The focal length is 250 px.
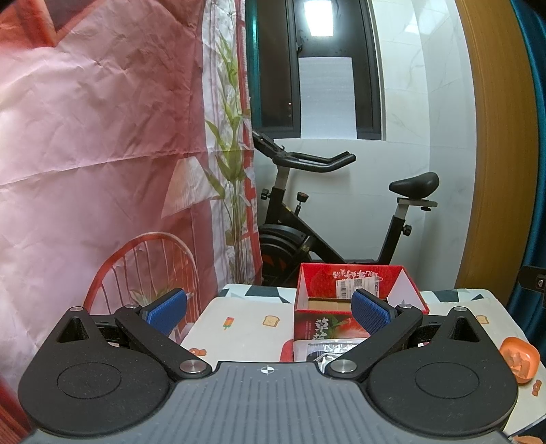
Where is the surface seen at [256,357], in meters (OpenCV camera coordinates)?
(-0.026, 0.293, 0.537)

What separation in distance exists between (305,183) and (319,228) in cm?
26.9

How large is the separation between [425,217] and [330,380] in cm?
151.5

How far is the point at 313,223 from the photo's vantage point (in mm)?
1452

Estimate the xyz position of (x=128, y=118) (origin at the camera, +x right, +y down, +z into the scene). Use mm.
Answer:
(-242, -195, 365)

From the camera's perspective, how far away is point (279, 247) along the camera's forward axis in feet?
4.025

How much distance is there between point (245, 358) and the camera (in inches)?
21.08

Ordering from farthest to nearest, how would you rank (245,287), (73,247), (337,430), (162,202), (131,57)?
(245,287), (162,202), (131,57), (73,247), (337,430)

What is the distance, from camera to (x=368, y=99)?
4.240ft

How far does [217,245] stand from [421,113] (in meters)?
1.258

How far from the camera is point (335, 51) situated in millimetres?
1240

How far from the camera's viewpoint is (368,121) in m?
1.334

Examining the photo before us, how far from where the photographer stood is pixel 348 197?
53.72 inches

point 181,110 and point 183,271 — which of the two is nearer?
point 181,110

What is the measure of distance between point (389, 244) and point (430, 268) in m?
0.333

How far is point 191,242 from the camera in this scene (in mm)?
622

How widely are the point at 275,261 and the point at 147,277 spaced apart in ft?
2.780

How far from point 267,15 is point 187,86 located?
53.43 inches

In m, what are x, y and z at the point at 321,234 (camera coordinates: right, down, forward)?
(0.307, 0.021, 1.456)

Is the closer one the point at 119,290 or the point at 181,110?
the point at 119,290

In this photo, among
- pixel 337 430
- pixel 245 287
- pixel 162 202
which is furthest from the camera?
pixel 245 287

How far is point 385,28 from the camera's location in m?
0.986

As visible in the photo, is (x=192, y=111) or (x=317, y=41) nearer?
(x=192, y=111)
